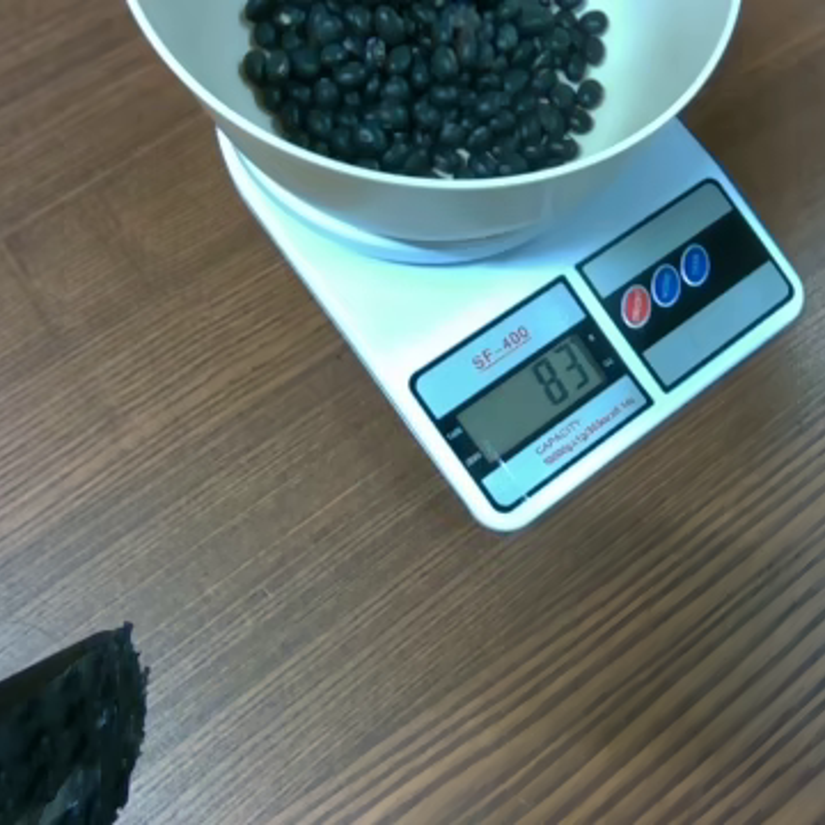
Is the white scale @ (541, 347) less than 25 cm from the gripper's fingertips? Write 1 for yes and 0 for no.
1

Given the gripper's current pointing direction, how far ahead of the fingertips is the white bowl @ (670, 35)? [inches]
~7.3 in

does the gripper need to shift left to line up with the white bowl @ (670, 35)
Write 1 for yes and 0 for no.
0

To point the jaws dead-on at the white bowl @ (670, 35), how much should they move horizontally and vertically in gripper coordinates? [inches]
2.0 in to the right, 3.0 in up

